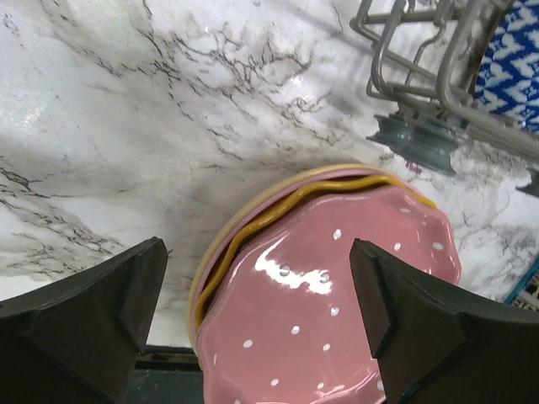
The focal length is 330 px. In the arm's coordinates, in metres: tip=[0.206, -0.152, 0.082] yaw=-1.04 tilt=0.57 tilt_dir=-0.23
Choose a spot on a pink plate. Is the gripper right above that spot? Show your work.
Pink plate: at (283, 338)
Going straight down, the gripper lands at: (215, 188)
Error right in the image: about 0.027 m
Error up in the image: about -0.097 m
Image right, in the arm's axes = (cos(yaw), sin(yaw)) = (cos(-1.04), sin(-1.04)) = (0.506, -0.862)
Image up, in the arm's axes = (-sin(yaw), cos(yaw)) = (0.862, 0.506)
Move = error right * image right + error up * image up = 0.027 * (0.506, -0.862) + (-0.097) * (0.862, 0.506) = (-0.070, -0.072) m
Target = tip + move = (0.206, -0.152) + (-0.070, -0.072) = (0.136, -0.224) m
Length of the move = sqrt((-0.070)^2 + (-0.072)^2) = 0.100 m
Lined up (within 0.02 m)? 0.100 >= 0.02, so no
